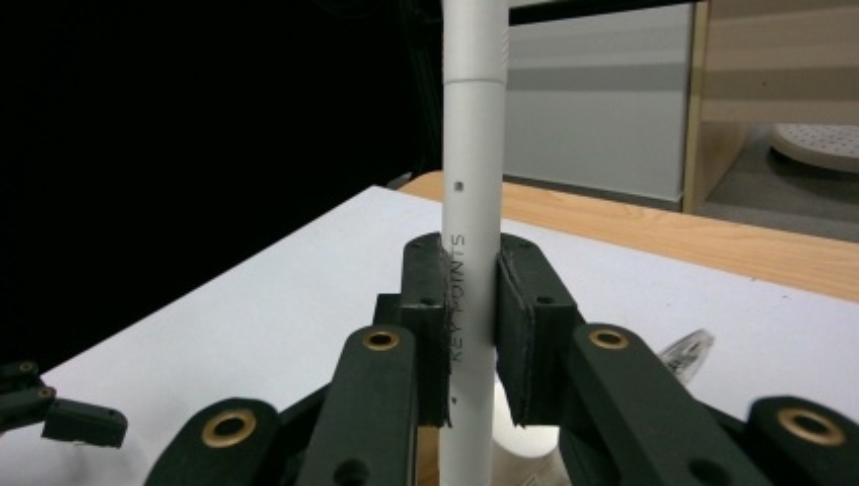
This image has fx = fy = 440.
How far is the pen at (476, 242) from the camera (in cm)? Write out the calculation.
Actual size: about 1.2 cm
Edges: (442, 242), (499, 243)
Size in pixels = sqrt((499 - 442)^2 + (243 - 242)^2) = 57 px
Distance from the camera = focal length * actual size / size in pixels = 440 * 1.2 / 57 = 9.3 cm
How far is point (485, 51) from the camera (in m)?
0.084
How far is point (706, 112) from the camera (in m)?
1.184
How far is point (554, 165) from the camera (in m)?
1.530
